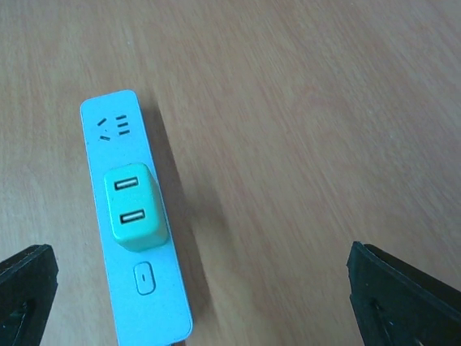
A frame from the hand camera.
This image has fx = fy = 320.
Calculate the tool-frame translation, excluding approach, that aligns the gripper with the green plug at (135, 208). 3.4 centimetres left; 2.6 centimetres down.
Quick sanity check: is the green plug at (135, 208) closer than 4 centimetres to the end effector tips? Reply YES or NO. NO.
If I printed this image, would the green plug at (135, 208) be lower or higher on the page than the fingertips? Higher.
